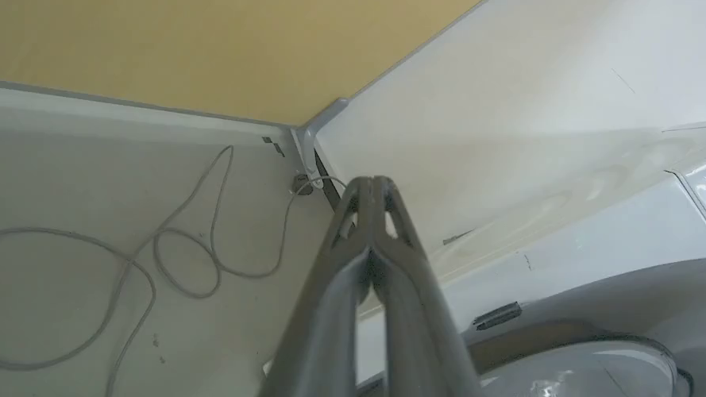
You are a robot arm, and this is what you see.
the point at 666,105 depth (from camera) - 75 centimetres
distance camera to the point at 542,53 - 93 centimetres
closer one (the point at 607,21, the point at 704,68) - the point at 704,68
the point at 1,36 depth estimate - 51 centimetres
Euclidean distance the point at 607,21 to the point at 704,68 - 24 centimetres
